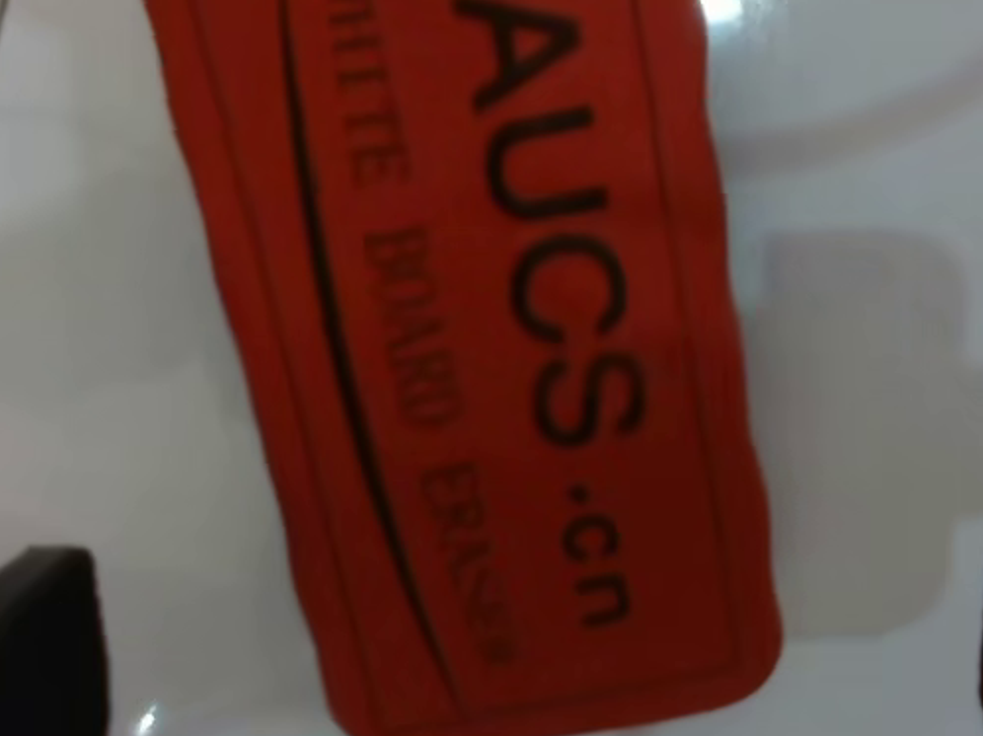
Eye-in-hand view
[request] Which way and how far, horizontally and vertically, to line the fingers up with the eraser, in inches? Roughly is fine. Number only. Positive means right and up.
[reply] [0, 1]
